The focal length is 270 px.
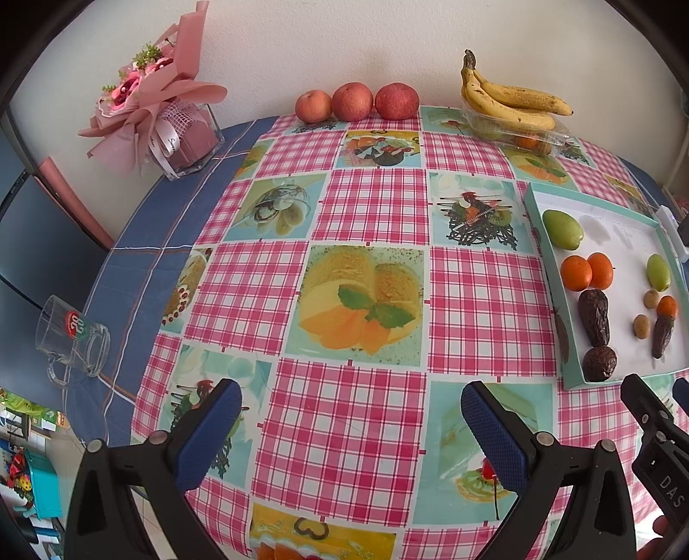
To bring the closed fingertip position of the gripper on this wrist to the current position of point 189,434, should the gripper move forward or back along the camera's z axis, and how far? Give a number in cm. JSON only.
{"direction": "back", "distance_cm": 6.7}

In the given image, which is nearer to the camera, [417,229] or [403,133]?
[417,229]

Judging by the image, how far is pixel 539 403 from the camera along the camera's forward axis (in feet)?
0.536

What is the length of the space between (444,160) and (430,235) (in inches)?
5.28

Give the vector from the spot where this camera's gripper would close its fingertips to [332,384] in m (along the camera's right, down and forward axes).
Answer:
(-0.013, 0.028, 0.070)

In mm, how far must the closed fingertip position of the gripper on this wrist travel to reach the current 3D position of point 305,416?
87

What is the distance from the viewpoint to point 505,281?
216mm

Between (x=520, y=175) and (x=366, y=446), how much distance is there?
14.21 inches

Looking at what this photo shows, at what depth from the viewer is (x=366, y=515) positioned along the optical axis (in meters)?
0.146

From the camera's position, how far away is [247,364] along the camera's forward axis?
218 mm

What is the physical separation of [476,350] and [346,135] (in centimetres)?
35.9

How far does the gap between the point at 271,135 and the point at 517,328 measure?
48.3cm

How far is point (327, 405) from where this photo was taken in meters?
0.193

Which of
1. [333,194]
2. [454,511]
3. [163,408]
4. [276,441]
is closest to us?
[454,511]

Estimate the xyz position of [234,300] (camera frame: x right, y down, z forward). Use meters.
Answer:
(-0.116, -0.003, 0.251)

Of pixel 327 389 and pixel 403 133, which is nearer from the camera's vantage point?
pixel 327 389

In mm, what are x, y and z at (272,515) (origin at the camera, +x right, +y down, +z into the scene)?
(-60, 166, 152)

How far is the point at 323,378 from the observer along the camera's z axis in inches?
8.01

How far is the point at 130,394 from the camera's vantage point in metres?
0.216

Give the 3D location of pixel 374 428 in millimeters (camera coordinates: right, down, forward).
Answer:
(19, 92, 179)

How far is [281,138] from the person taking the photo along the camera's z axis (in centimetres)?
38.7

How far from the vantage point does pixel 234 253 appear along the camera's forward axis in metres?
0.281

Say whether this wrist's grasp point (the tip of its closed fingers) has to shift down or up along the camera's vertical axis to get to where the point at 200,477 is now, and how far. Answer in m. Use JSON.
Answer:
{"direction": "down", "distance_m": 0.021}

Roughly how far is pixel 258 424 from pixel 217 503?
0.089 metres

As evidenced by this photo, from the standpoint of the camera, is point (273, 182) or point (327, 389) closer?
point (327, 389)

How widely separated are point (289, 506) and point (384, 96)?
1.764 feet

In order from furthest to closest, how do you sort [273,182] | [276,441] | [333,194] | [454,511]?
[273,182] → [333,194] → [276,441] → [454,511]
